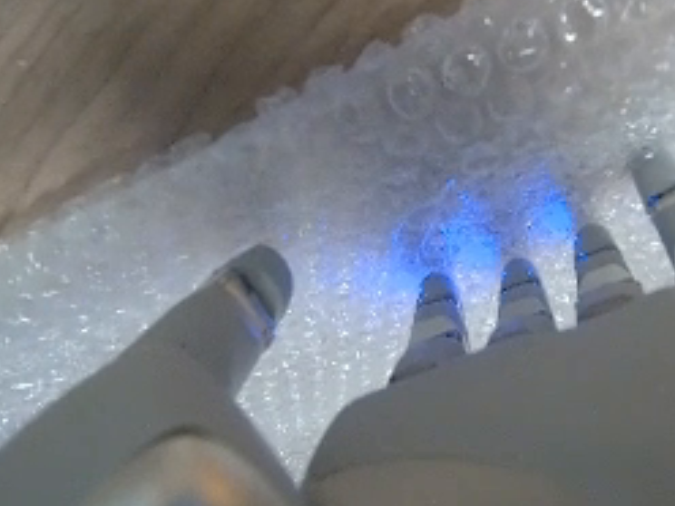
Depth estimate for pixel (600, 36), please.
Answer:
Roughly 4.7 in.
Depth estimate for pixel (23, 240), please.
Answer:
Roughly 6.9 in.
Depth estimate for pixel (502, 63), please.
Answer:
Roughly 4.9 in.
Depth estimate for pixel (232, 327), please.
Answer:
Roughly 4.4 in.
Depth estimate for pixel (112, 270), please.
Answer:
Roughly 7.0 in.
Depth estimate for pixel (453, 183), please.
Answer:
Roughly 6.0 in.
